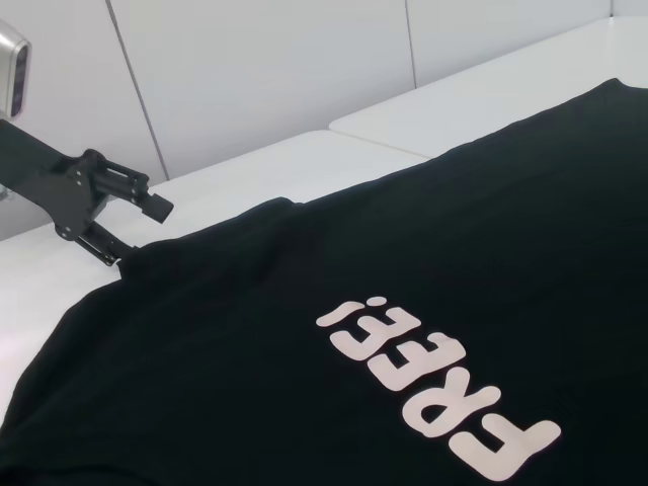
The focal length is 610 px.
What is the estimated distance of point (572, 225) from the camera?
0.46 metres

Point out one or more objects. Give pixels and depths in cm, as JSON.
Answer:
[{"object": "shirt", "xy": [334, 335], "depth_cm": 38.9}, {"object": "white panelled wall", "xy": [264, 71], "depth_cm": 82.5}]

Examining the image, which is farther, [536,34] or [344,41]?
[536,34]

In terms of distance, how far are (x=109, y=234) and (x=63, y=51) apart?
29.5 cm

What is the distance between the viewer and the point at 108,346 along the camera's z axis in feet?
1.40

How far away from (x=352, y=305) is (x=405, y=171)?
0.769 feet

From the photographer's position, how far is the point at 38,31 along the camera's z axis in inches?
27.39

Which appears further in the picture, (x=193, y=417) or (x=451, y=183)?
(x=451, y=183)

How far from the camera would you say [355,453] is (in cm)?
30.1

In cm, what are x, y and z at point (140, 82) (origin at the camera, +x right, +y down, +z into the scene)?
(-23.4, -20.0, 76.2)

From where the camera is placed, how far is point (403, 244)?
481 millimetres

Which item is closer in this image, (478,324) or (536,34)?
(478,324)

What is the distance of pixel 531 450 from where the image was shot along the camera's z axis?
0.922 feet

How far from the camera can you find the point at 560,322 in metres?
0.36

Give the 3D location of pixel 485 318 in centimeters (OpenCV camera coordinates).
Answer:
(9.5, 4.5, 37.7)

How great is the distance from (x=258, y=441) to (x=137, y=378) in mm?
111

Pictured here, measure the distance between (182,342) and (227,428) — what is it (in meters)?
0.10

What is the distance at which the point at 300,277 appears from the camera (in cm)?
46.2
